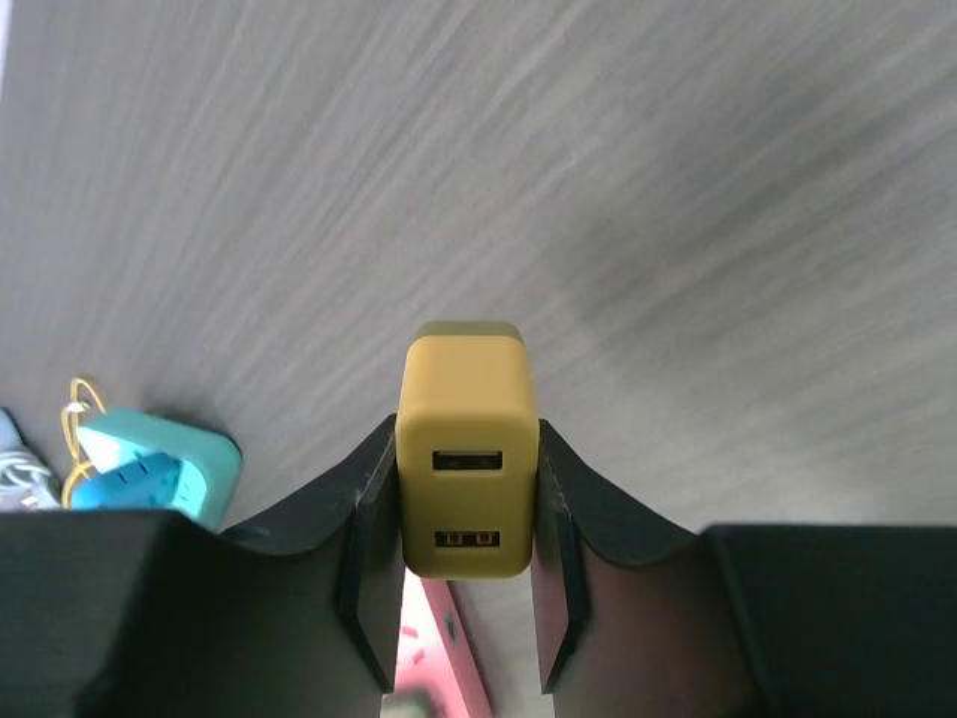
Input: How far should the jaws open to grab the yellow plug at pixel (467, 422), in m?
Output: 0.026 m
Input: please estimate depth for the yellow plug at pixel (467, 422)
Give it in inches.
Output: 4.1 in
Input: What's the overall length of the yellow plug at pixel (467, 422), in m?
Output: 0.054 m
